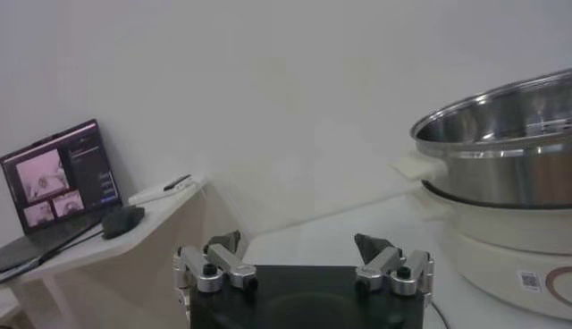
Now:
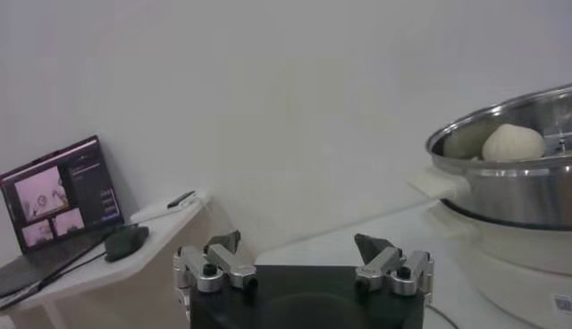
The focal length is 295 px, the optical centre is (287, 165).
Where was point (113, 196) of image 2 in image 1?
[111, 179]
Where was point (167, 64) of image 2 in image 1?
[165, 49]
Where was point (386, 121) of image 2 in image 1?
[379, 109]
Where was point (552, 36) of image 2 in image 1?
[545, 27]
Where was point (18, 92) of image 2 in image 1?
[18, 75]
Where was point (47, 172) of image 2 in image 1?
[47, 154]
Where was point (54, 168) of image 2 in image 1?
[54, 151]
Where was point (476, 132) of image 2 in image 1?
[462, 120]
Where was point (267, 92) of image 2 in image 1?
[263, 79]
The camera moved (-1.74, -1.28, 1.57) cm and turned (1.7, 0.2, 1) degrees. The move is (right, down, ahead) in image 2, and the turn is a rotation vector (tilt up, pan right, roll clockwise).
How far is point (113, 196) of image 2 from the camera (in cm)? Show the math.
In image 1: (111, 179)
Lens distortion: small
Corrected for the turn = (111, 179) rotated by (-1.7, -0.2, -1) degrees = (110, 191)
Parallax in y = 191 - 196 = -5 px, too small to triangulate
Depth by eye ≈ 79.1 cm
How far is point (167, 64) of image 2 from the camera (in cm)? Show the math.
In image 1: (165, 49)
Lens distortion: small
Corrected for the turn = (165, 49) rotated by (-1.7, -0.2, -1) degrees = (163, 61)
Parallax in x = 163 - 167 = -4 px, too small to triangulate
Depth by eye ≈ 73.1 cm
